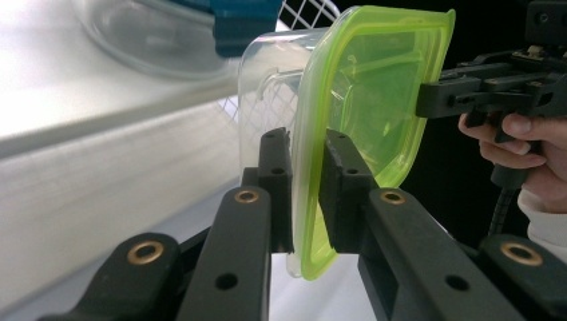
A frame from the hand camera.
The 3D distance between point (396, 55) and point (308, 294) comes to 30.9 centimetres.
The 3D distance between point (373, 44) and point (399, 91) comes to 4.2 centimetres.
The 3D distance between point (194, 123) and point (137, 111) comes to 27.8 centimetres.
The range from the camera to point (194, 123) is 45.8 centimetres.
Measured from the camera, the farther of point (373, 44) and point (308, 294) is point (308, 294).
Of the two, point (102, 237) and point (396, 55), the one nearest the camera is point (396, 55).
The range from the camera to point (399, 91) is 19.1 centimetres.
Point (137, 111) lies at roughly 18.6 centimetres from the camera.
